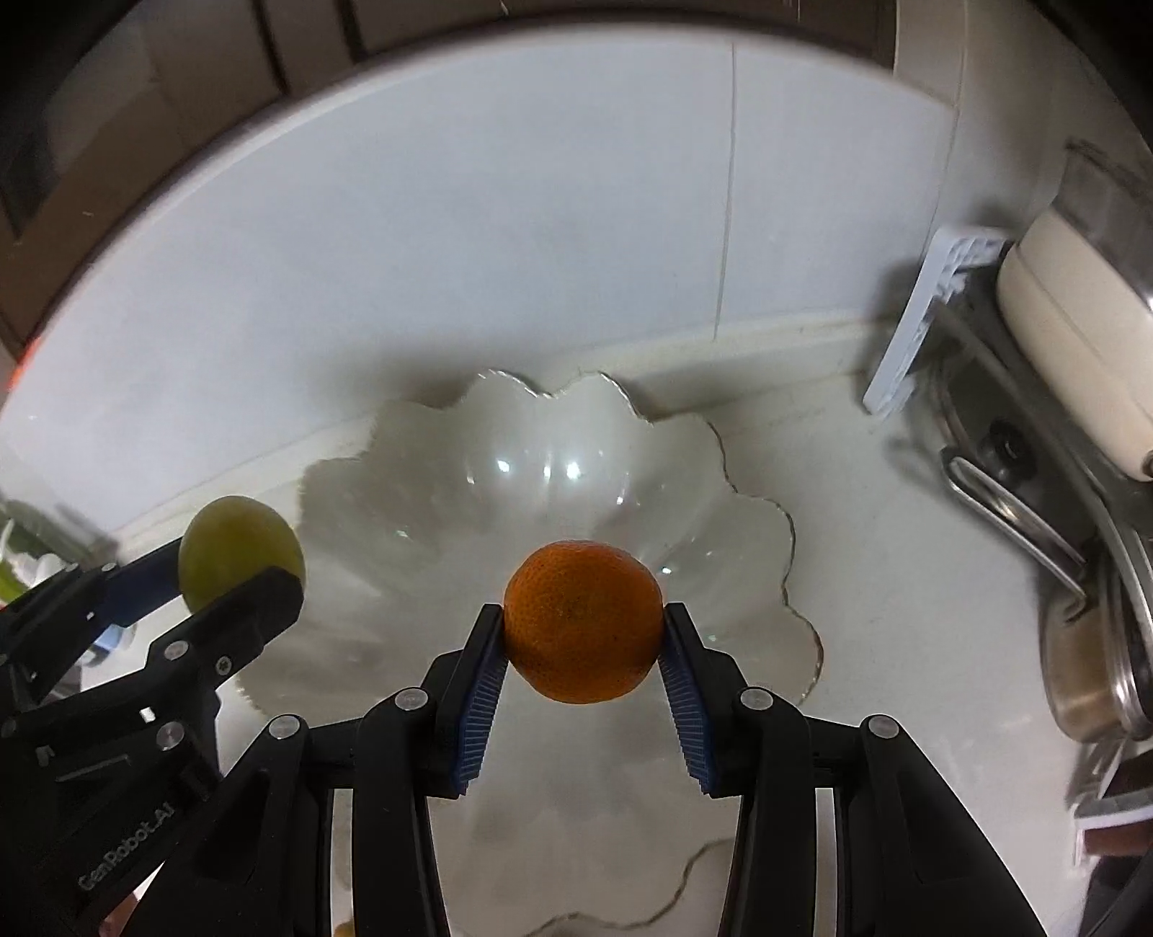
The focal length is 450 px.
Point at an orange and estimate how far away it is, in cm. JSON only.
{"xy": [582, 606], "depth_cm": 10.2}
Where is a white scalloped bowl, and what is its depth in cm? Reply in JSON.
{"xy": [582, 814], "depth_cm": 17.9}
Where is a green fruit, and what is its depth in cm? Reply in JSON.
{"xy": [234, 538], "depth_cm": 10.7}
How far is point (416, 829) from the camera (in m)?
0.05
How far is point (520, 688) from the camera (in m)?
0.22
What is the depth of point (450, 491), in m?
0.26
